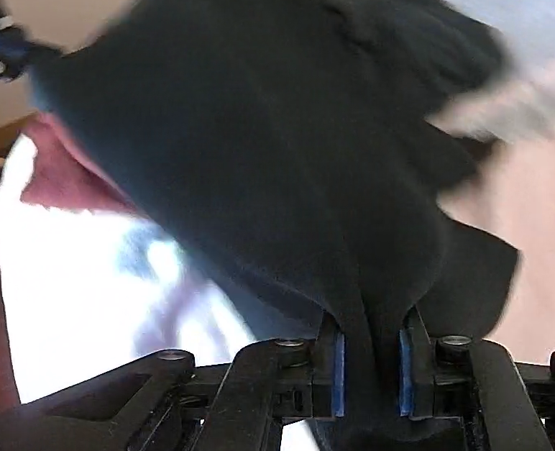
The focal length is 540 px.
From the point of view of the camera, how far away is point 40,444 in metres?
0.065

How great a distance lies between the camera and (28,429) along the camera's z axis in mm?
68

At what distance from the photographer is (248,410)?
0.076 metres

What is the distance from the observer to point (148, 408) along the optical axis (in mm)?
77

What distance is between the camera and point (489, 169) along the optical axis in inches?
17.95

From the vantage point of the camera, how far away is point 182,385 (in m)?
0.088

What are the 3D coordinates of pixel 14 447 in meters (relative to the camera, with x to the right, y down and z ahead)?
(-0.038, 0.030, 0.064)

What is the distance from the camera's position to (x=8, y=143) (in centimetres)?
153.8

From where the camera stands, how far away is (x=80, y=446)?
0.065 m

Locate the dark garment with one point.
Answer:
(286, 121)
